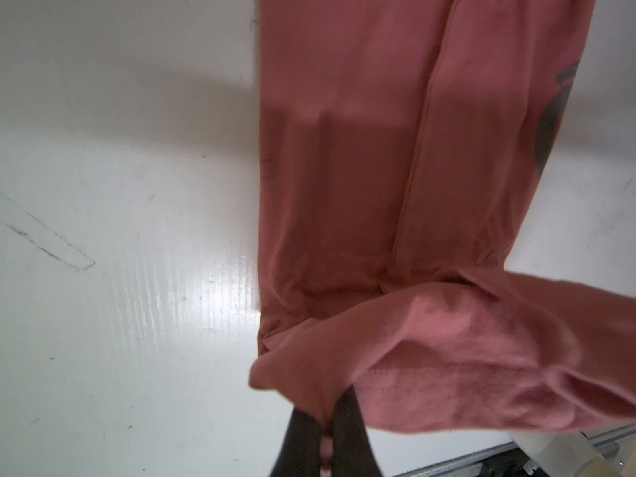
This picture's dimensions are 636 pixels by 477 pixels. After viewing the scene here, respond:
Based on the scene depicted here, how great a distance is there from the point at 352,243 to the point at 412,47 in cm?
12.5

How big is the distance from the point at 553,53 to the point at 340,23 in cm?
17.1

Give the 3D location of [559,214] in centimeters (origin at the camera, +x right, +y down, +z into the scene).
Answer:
(23.3, -2.2, 25.0)

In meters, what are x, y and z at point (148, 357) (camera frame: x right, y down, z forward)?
(-0.117, 0.077, 0.189)

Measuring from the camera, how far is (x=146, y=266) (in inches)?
6.71

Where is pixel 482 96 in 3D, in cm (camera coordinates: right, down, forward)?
(12.0, -9.7, 19.0)

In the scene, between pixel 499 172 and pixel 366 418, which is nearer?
pixel 366 418

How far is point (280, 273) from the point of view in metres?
0.182

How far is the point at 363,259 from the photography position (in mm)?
202

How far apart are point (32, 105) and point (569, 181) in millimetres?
390

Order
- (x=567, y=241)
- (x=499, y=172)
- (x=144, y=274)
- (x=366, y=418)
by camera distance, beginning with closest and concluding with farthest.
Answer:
(x=366, y=418), (x=144, y=274), (x=499, y=172), (x=567, y=241)

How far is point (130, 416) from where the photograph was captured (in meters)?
0.199

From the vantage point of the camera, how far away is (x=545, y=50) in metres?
0.193

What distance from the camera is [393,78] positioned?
0.555 feet

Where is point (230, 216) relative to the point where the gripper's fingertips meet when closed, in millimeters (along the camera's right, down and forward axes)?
(-58, -64, 80)

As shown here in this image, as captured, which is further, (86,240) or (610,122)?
(610,122)

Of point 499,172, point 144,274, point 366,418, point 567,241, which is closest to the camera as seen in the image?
point 366,418

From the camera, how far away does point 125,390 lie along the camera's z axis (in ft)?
0.628

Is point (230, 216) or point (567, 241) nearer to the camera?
point (230, 216)

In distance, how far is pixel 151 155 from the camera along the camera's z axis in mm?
153

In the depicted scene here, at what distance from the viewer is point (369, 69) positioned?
0.164 meters

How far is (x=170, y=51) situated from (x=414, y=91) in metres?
0.146

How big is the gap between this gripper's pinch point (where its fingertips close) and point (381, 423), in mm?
61

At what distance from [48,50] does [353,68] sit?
0.504ft

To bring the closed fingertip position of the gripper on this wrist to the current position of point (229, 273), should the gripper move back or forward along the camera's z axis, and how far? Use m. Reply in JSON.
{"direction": "forward", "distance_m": 0.091}

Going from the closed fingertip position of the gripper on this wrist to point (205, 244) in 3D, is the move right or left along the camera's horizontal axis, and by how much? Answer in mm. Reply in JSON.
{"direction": "left", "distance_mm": 75}

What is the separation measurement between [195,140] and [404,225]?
0.151m
